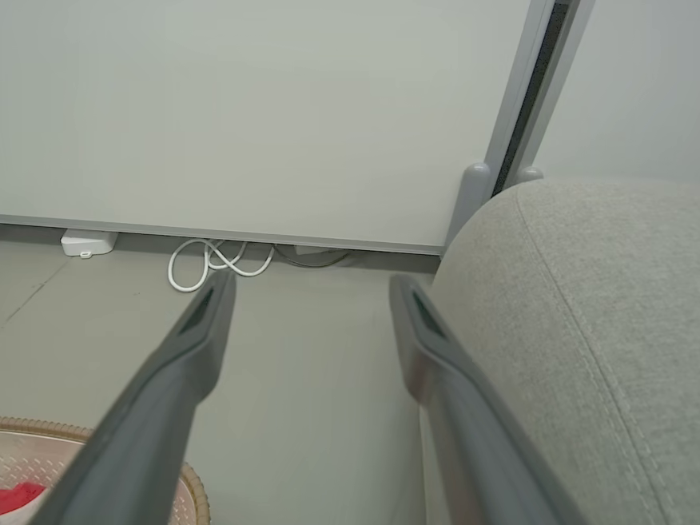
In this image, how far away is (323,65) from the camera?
0.538m

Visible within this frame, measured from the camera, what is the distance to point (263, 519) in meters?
0.421

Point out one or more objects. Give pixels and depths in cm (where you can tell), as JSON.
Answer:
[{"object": "coiled white cable", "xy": [215, 262]}, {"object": "small white box", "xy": [88, 240], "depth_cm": 73.2}, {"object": "white wheeled panel", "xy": [207, 98], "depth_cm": 56.4}, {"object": "seat", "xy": [671, 337], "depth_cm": 19.8}]

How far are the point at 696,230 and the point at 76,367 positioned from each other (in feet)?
2.329

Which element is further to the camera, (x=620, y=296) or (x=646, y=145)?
(x=646, y=145)

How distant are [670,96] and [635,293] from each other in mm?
499

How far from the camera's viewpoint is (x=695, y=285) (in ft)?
0.729

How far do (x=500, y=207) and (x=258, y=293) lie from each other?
0.467 m

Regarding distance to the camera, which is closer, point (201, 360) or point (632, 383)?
point (201, 360)

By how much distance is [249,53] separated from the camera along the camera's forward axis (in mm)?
528

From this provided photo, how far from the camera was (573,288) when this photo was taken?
0.243m

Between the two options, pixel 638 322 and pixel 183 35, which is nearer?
pixel 638 322

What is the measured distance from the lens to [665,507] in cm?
14.8

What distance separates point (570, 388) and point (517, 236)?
0.136 meters

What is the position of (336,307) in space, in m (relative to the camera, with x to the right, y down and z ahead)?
(-0.025, 0.079, 0.694)

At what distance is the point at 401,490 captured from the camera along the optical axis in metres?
0.466

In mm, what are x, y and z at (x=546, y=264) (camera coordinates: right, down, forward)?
(130, 2, 270)

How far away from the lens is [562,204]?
1.043 feet
